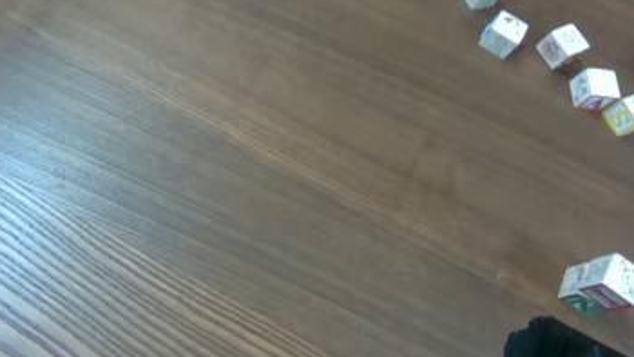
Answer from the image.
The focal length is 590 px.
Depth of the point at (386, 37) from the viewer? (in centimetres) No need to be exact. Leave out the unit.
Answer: 60
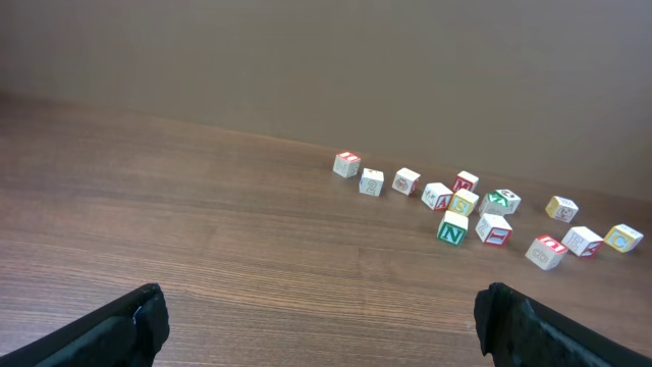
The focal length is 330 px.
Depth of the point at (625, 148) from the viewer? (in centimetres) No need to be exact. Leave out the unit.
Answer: 65
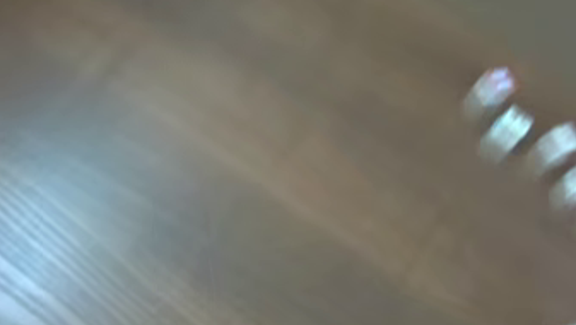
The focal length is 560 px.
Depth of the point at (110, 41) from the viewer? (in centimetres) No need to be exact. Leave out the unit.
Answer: 59
